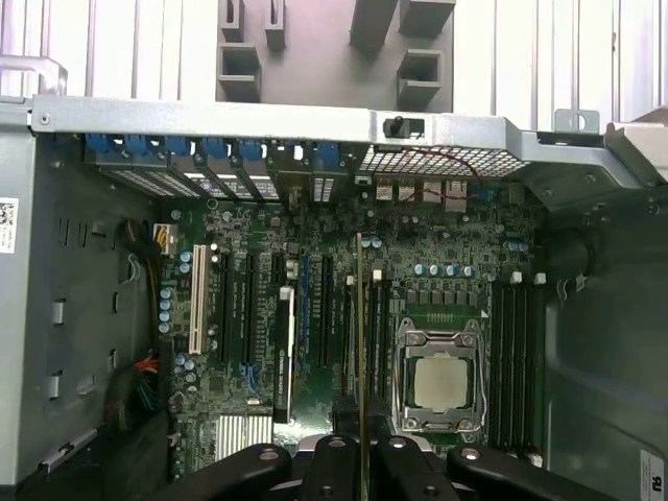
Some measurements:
the depth at the socket at 440,381? Tell me briefly.
Answer:
About 33.7 centimeters.
Camera-to-spot at 333,225 range? Tell me briefly.
Answer:
34.5 centimeters from the camera.
How far into the scene is the spot at 444,392, counting from the camera? Tell me briefly.
Answer:
The depth is 33.7 centimeters.
distance from the spot at 637,383 to the socket at 440,381? Tell me briefly.
Answer:
13.3 centimeters or so.
How do the spot at 637,383 and the spot at 526,72 compare, which is closer to the camera? Tell me briefly.
Answer:
The spot at 637,383 sits closer.
Camera-to-spot at 645,433 range? Tell me briefly.
Answer:
Somewhere near 24.1 centimeters.
How far from the camera would you say the spot at 415,462 is? Tell me briefly.
Answer:
Somewhere near 10.3 centimeters.
